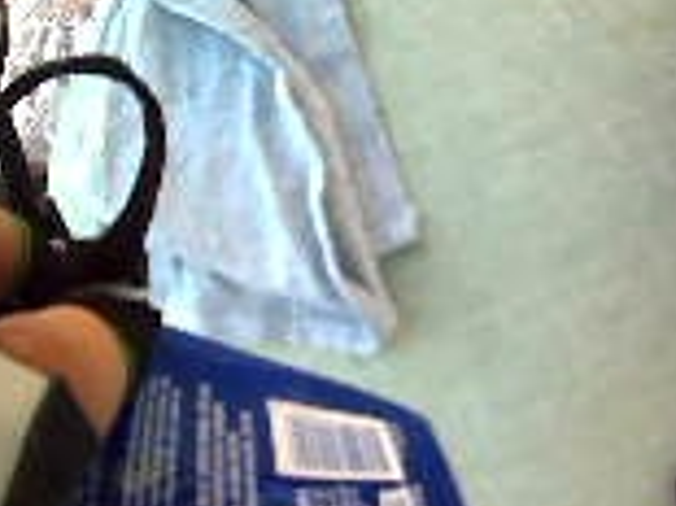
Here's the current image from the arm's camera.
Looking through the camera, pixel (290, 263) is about 17.2 centimetres away.
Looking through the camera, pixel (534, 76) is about 13.9 centimetres away.
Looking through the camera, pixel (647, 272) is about 12.3 centimetres away.
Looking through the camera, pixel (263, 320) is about 20.8 centimetres away.
